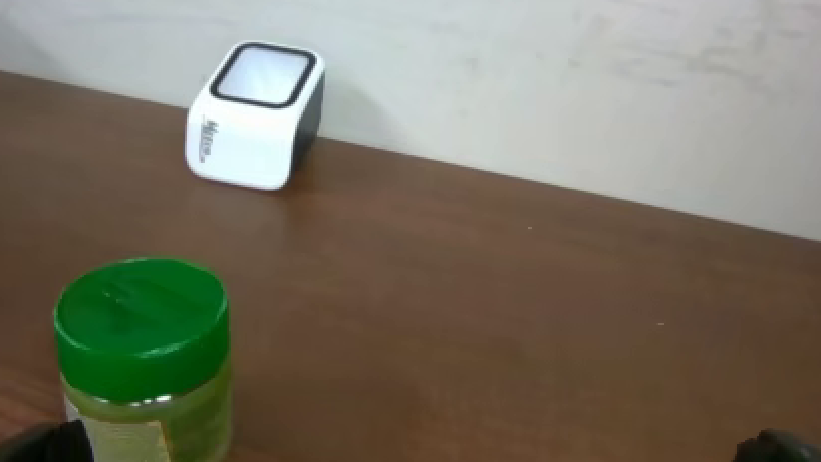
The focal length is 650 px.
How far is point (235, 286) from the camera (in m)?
0.423
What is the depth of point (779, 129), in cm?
55.2
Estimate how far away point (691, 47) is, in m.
0.539
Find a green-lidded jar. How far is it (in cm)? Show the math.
Location: (141, 310)
Edge pixels: (63, 382), (229, 376)
Size in pixels = sqrt((229 - 63)**2 + (382 - 376)**2) = 166 px
Physical size ~ 6.2 cm
Depth = focal length * physical size / size in pixels = 650 * 6.2 / 166 = 24.3 cm
